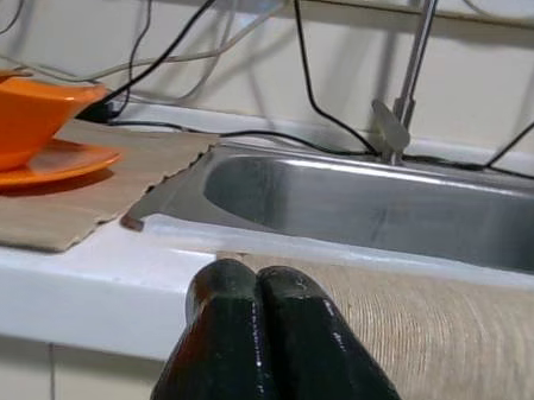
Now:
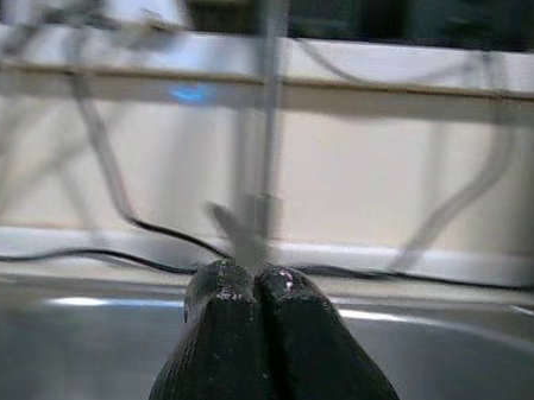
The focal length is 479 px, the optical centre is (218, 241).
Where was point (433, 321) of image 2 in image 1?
[520, 193]
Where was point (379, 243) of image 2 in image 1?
[482, 144]
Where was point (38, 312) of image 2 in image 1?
[254, 163]
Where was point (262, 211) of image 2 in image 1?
[409, 110]
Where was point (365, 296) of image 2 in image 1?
[470, 177]
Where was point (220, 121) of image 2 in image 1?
[375, 41]
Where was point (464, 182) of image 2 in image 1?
out of view
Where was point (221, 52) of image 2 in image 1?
out of view
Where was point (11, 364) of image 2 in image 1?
[238, 194]
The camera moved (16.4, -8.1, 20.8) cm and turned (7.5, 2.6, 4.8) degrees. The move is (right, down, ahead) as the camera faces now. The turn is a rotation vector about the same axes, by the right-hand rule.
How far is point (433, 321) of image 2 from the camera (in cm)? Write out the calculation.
In image 1: (520, 193)
Lens distortion: small
Corrected for the turn = (520, 193) rotated by (-7.5, -2.6, -4.8) degrees = (486, 233)
Disparity in y = 233 - 321 = -88 px
Pixels from centre = 233 - 241 = -8 px
Depth = (focal length × move down - pixels from centre × move ahead) / disparity = (479 × (-8.1) - (-8) × 20.8) / (-88) = (-3879.9 - (-166.4)) / (-88) = -3713.5 / (-88) = 42.2 cm
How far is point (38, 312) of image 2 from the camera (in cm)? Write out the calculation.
In image 1: (254, 163)
Lens distortion: small
Corrected for the turn = (254, 163) rotated by (-7.5, -2.6, -4.8) degrees = (228, 225)
Disparity in x = 228 - 38 = 190 px
Pixels from centre = 228 - 218 = 10 px
Depth = (focal length × move right - pixels from centre × move ahead) / disparity = (479 × 16.4 - 10 × 20.8) / 190 = (7855.6 - 208) / 190 = 7647.6 / 190 = 40.3 cm
